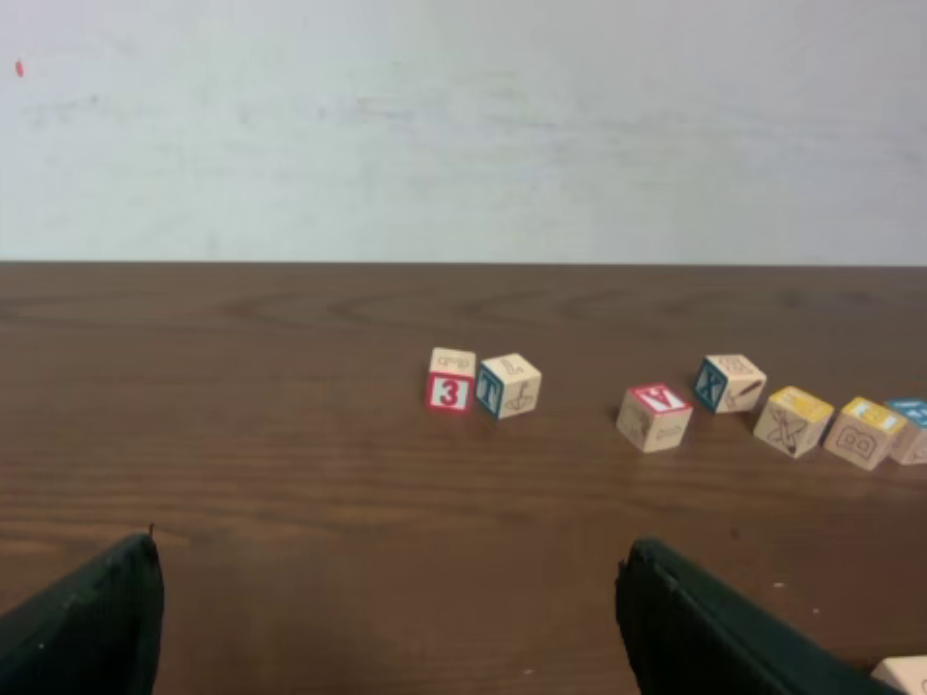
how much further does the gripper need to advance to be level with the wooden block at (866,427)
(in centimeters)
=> 25.5cm.
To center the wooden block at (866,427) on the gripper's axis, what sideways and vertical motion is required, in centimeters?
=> 29.5cm right, 14.2cm down.
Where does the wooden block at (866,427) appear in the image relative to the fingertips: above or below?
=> Above.
